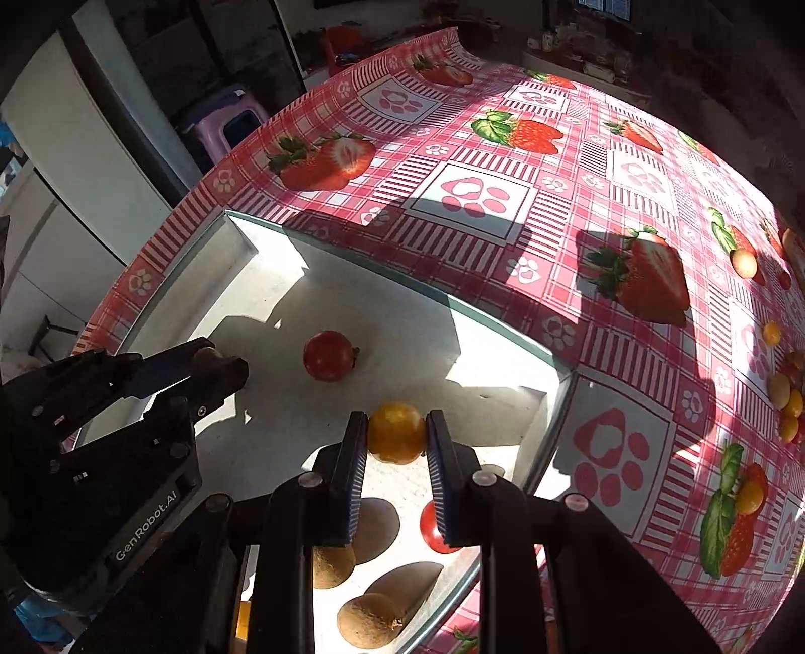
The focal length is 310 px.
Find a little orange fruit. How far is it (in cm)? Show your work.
Position in the image: (395, 439)
Edges: (396, 402), (396, 464)
Apparent size = 464 - 402 = 62 px
Real size ≈ 2.4 cm
Depth = focal length × real size / apparent size = 310 × 2.4 / 62 = 12.0 cm
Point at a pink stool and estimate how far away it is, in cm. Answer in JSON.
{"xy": [230, 114], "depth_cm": 80.6}
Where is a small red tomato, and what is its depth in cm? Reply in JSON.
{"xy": [428, 529], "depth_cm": 9.8}
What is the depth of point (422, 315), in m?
0.130
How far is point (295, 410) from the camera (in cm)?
13.7
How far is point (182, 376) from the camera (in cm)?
13.4
